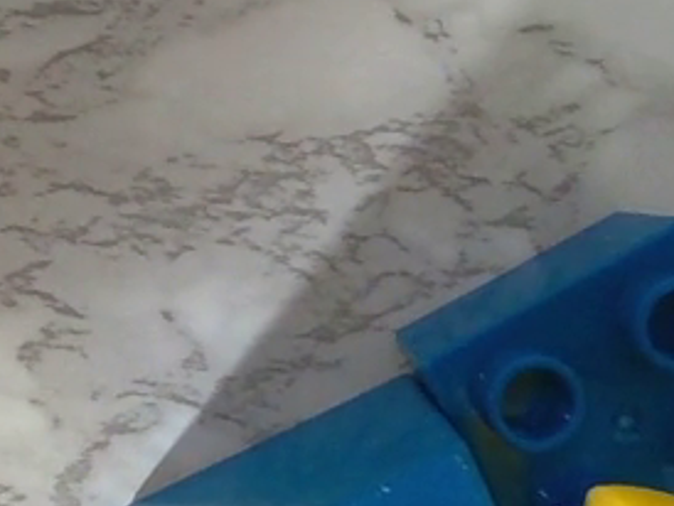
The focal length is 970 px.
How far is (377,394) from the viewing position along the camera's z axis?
0.113 m

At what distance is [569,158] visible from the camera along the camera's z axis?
11.7cm

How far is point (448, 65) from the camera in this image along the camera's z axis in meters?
0.115

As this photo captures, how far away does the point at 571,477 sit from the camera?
0.098m

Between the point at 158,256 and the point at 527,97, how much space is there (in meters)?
0.048

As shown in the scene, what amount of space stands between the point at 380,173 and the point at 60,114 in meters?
0.038

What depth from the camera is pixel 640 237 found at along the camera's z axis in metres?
0.101

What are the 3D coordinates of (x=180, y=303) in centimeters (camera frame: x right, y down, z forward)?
(-1.9, 0.6, 11.4)

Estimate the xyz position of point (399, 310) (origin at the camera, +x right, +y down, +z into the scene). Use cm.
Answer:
(0.7, 0.7, 11.7)

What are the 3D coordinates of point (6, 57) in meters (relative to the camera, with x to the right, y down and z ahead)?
(-0.039, -0.023, 0.110)

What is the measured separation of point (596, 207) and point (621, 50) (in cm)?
1.9

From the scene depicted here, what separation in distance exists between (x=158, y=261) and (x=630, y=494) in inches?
2.27

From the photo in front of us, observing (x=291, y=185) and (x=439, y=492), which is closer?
(x=439, y=492)

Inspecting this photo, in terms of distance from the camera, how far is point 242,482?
104 millimetres

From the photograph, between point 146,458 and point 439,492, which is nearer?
point 439,492

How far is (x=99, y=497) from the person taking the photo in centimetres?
11.5

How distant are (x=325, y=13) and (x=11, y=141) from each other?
40 millimetres

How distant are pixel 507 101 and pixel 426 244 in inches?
0.77

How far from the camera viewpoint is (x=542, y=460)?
0.098 m

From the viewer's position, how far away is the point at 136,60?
11.2 centimetres
